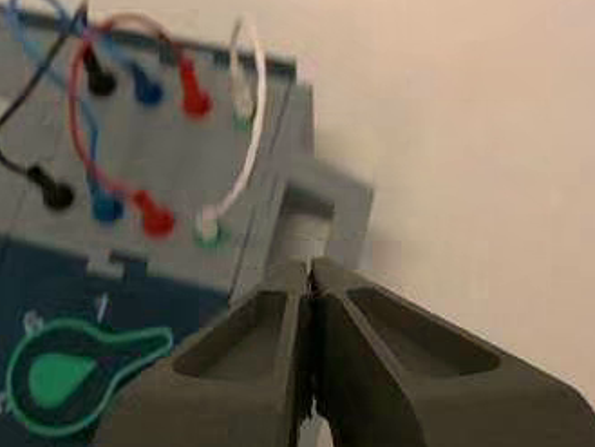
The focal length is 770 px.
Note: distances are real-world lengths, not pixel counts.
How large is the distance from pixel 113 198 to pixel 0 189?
0.170 ft

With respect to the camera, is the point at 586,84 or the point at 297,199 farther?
the point at 586,84

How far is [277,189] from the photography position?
1.074 ft

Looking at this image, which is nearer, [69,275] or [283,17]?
[69,275]

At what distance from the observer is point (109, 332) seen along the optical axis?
31.1 cm

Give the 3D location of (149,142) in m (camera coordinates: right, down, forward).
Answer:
(-0.066, -0.036, 0.336)

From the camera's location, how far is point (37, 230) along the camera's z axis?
1.068ft

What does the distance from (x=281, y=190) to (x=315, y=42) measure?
14.8cm

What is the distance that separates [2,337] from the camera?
0.312 meters

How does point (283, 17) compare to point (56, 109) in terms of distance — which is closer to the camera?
point (56, 109)

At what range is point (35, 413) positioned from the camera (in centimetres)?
28.6

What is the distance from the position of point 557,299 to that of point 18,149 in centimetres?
26.7

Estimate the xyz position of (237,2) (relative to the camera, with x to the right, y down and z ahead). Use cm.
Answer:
(-3.6, -13.3, 45.3)

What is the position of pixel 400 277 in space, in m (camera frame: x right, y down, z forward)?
(0.052, 0.027, 0.395)

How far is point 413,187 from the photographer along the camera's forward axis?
410 millimetres

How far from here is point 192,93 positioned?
330mm

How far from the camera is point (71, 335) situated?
29.4 centimetres

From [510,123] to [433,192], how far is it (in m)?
0.059

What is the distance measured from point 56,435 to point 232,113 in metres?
0.149

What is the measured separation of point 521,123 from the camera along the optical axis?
419mm

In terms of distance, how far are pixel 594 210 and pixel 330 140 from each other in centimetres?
14.1
